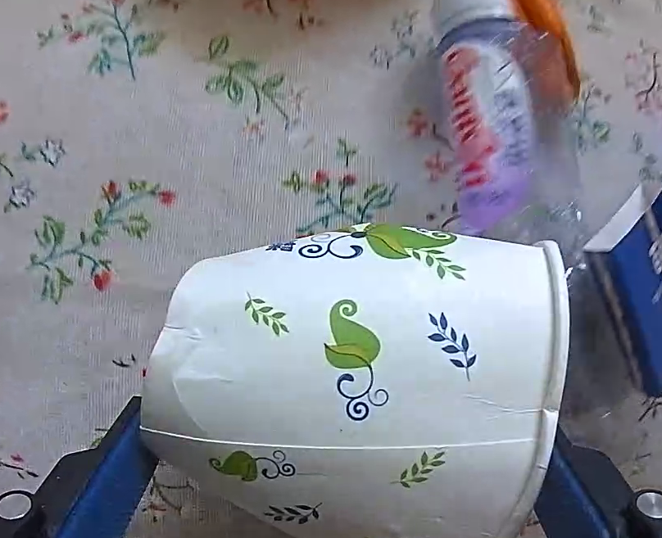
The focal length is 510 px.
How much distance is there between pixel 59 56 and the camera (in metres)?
0.143

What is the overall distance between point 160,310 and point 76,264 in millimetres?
30

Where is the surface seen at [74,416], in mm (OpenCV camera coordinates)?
(-76, 44, 131)

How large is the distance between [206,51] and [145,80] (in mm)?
23

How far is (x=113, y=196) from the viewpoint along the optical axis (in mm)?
143

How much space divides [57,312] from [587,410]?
19.3 cm

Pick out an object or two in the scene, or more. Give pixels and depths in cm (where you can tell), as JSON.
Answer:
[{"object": "clear plastic bottle", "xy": [493, 123]}, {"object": "white paper cup", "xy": [362, 377], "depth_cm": 8.7}]

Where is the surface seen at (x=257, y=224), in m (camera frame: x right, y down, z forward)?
(-0.022, -0.013, 0.152)

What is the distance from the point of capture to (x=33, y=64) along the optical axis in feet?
0.460

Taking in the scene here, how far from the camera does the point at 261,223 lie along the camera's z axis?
153 mm

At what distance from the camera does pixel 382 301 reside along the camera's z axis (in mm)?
93

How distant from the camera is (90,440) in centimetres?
13.2

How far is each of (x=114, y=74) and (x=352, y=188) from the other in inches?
3.49

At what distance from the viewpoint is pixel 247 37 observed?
0.160 m

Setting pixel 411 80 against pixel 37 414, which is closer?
pixel 37 414

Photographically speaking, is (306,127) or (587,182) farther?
(587,182)

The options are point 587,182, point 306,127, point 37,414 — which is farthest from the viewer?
point 587,182

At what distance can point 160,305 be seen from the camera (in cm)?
14.2
